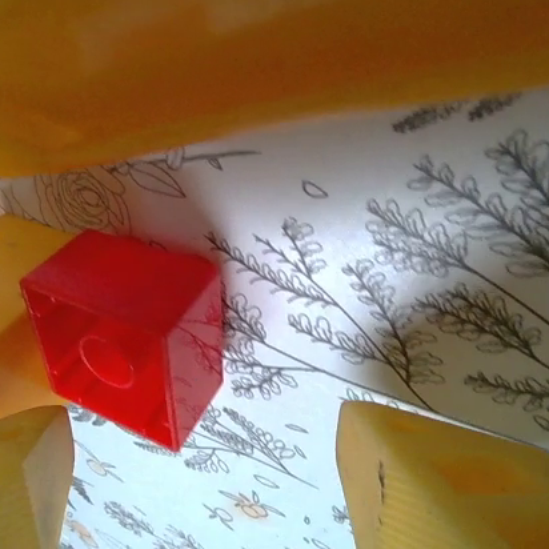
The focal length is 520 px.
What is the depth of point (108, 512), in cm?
20.0
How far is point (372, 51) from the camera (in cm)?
6.6
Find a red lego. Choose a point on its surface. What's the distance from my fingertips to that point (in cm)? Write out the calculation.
Where the fingertips would meet: pixel (205, 426), depth: about 9.3 cm
Red lego: pixel (123, 337), depth: about 9.1 cm
Ahead = object depth - fingertip depth = 9.1 - 9.3 = -0.2 cm
Right of the fingertips: about -1.4 cm
Down from the fingertips: about -1.7 cm
Straight-line distance = sqrt(ahead^2 + right^2 + down^2) = sqrt((-0.2)^2 + (-1.4)^2 + (-1.7)^2) = 2.2 cm
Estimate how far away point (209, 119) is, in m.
0.083
